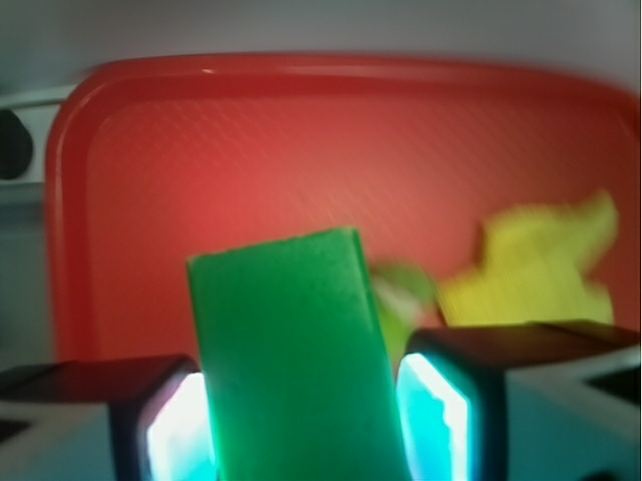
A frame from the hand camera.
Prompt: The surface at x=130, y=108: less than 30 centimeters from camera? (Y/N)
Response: Y

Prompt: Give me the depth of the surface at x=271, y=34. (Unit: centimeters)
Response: 16.5 centimeters or so.

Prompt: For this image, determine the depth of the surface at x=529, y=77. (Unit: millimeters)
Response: 180 millimeters from the camera.

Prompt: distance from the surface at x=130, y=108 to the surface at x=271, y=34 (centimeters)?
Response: It comes to 9.4 centimeters.

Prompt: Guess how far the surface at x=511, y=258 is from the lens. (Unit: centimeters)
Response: The camera is 18.3 centimeters from the surface at x=511, y=258.

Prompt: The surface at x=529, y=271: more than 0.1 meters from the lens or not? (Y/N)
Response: Y

